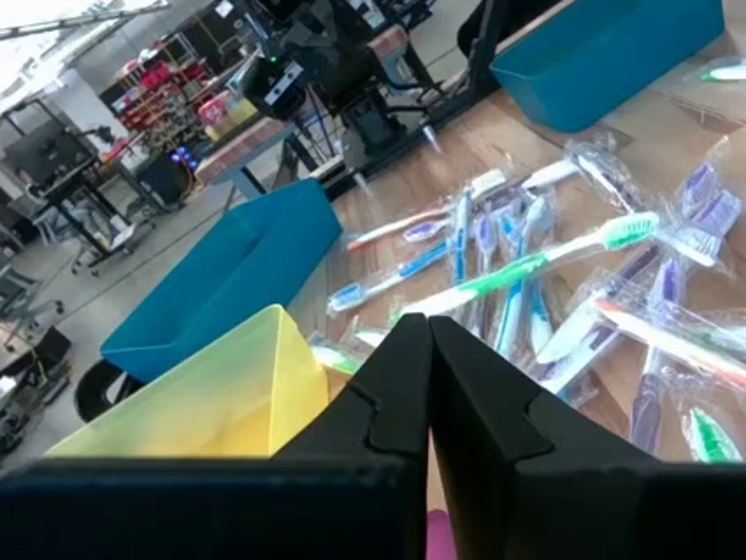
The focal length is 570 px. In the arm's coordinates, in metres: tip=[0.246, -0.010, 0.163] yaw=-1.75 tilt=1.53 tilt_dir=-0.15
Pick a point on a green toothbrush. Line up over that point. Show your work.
Green toothbrush: pixel (624, 229)
Where the gripper would land: below the image
Error right in the image ≈ 0.076 m
Error up in the image ≈ 0.225 m
Image right, in the arm's axes = (cos(yaw), sin(yaw)) = (cos(-1.75), sin(-1.75)) = (-0.178, -0.984)
Image up, in the arm's axes = (-sin(yaw), cos(yaw)) = (0.984, -0.178)
Move = error right × image right + error up × image up = 0.076 × (-0.178, -0.984) + 0.225 × (0.984, -0.178) = (0.208, -0.115) m
Target = tip + move = (0.246, -0.010) + (0.208, -0.115) = (0.454, -0.125) m
Length of the move = √(0.208² + (-0.115)²) = 0.238 m
Lined up already (within 0.02 m)? 0.238 ≥ 0.02, so no
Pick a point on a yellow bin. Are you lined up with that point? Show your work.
Yellow bin: pixel (237, 399)
Where the gripper would land: below the image
Error right in the image ≈ -0.246 m
Error up in the image ≈ 0.296 m
Image right, in the arm's axes = (cos(yaw), sin(yaw)) = (cos(-1.75), sin(-1.75)) = (-0.178, -0.984)
Image up, in the arm's axes = (-sin(yaw), cos(yaw)) = (0.984, -0.178)
Move = error right × image right + error up × image up = -0.246 × (-0.178, -0.984) + 0.296 × (0.984, -0.178) = (0.335, 0.189) m
Target = tip + move = (0.246, -0.010) + (0.335, 0.189) = (0.581, 0.179) m
Length of the move = √(0.335² + 0.189²) = 0.385 m
Lined up (within 0.02 m)? 0.385 ≥ 0.02, so no
